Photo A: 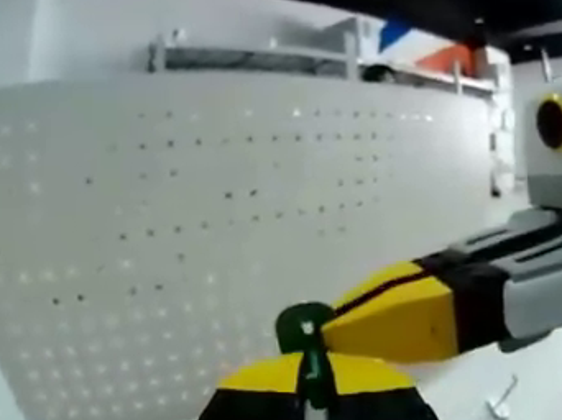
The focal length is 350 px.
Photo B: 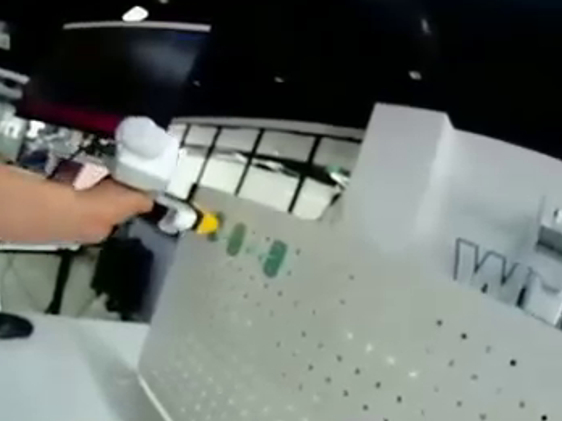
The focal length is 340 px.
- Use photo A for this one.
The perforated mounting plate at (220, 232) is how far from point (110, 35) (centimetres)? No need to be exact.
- 274 cm
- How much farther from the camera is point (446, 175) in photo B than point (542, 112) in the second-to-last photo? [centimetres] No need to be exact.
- 263 cm
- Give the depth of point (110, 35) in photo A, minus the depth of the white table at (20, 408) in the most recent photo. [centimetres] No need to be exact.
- 199 cm
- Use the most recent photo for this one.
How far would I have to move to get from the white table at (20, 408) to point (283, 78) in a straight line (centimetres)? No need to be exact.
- 381 cm
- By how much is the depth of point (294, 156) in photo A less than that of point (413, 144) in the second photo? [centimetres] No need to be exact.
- 241 cm
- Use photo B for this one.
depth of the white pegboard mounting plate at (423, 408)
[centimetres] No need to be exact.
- 24 cm
